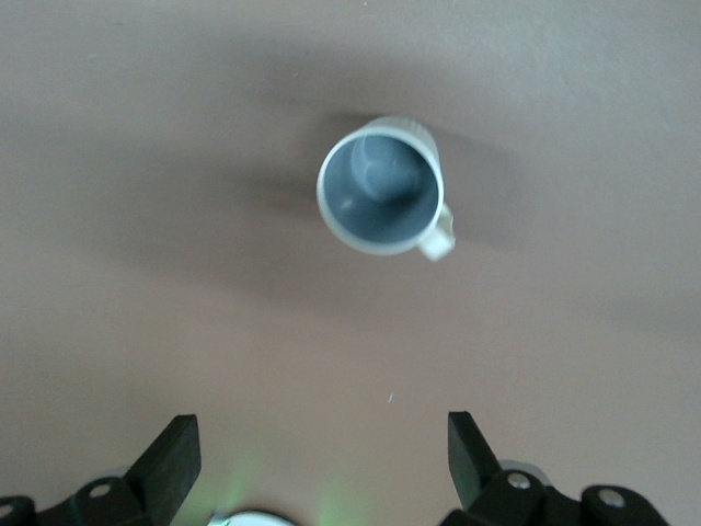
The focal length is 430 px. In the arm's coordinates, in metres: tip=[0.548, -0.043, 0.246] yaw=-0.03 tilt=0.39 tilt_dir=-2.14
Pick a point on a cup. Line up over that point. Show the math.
Cup: at (382, 187)
Spot straight below the gripper: (392, 217)
Offset right in the image ~ -0.009 m
Offset up in the image ~ 0.028 m
Image right, in the arm's axes = (cos(yaw), sin(yaw)) = (cos(-0.03), sin(-0.03)) = (1.000, -0.030)
Image up, in the arm's axes = (-sin(yaw), cos(yaw)) = (0.030, 1.000)
Move = offset right * image right + offset up * image up = -0.009 * (1.000, -0.030) + 0.028 * (0.030, 1.000) = (-0.008, 0.028) m
Target = tip + move = (0.548, -0.043) + (-0.008, 0.028) = (0.540, -0.015) m
Length of the move = sqrt((-0.008)**2 + 0.028**2) = 0.029 m
Already lined up (within 0.02 m)? 0.029 >= 0.02, so no
